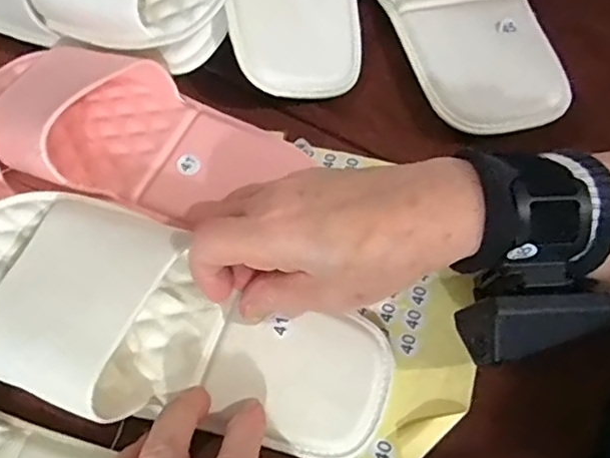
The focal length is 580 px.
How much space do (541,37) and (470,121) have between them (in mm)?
90

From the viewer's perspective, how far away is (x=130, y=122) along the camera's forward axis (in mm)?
361

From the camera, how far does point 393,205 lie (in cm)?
25.2

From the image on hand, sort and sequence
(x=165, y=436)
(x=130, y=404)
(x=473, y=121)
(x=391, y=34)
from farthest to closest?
(x=391, y=34) > (x=473, y=121) > (x=130, y=404) > (x=165, y=436)

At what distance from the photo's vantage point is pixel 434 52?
1.222 feet

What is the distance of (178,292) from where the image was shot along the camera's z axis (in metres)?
0.307

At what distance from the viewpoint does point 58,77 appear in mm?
355

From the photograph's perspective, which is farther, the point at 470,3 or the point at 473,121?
the point at 470,3

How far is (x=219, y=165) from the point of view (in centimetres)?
34.5

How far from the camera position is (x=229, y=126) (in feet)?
1.175

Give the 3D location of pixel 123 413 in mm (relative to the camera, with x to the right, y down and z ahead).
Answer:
(-88, 89, 280)

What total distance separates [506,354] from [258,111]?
21.0 centimetres

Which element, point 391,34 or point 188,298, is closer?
point 188,298

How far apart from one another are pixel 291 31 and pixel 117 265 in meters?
0.190

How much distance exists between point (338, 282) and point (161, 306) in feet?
0.336

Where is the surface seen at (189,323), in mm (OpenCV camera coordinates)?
(-60, 49, 300)

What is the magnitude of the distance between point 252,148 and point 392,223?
0.133m

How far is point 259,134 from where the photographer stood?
361 mm

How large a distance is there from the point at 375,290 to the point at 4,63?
0.317 meters

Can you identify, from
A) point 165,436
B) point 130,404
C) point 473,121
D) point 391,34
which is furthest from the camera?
point 391,34

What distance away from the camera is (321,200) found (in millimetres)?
254

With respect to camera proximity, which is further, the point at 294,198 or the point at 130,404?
the point at 130,404

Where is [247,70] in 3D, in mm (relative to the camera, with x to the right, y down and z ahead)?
(-35, -97, 352)
